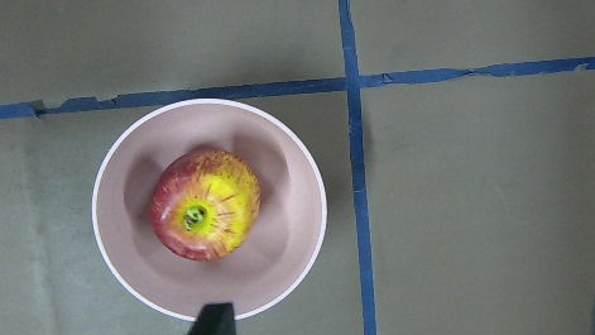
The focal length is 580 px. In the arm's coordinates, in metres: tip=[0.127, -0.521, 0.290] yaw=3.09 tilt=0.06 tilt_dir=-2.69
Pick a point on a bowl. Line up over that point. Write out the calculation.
Bowl: pixel (282, 214)
Spot straight below the gripper: (363, 153)
Error right in the picture ≈ -0.063 m
Error up in the picture ≈ -0.044 m
Picture right, in the arm's axes = (cos(yaw), sin(yaw)) = (cos(3.09), sin(3.09)) = (-0.999, 0.052)
Picture up, in the arm's axes = (-sin(yaw), cos(yaw)) = (-0.052, -0.999)
Move = error right × picture right + error up × picture up = -0.063 × (-0.999, 0.052) + (-0.044) × (-0.052, -0.999) = (0.065, 0.041) m
Goal = tip + move = (0.127, -0.521) + (0.065, 0.041) = (0.192, -0.480) m
Length of the move = √(0.065² + 0.041²) = 0.077 m
Lined up before the move (within 0.02 m)? 0.077 ≥ 0.02, so no
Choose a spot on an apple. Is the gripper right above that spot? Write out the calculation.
Apple: pixel (205, 204)
Spot straight below the gripper: (363, 153)
Error right in the picture ≈ -0.108 m
Error up in the picture ≈ -0.023 m
Picture right, in the arm's axes = (cos(yaw), sin(yaw)) = (cos(3.09), sin(3.09)) = (-0.999, 0.052)
Picture up, in the arm's axes = (-sin(yaw), cos(yaw)) = (-0.052, -0.999)
Move = error right × picture right + error up × picture up = -0.108 × (-0.999, 0.052) + (-0.023) × (-0.052, -0.999) = (0.109, 0.017) m
Goal = tip + move = (0.127, -0.521) + (0.109, 0.017) = (0.236, -0.504) m
Length of the move = √(0.109² + 0.017²) = 0.110 m
Lined up (within 0.02 m)? 0.110 ≥ 0.02, so no
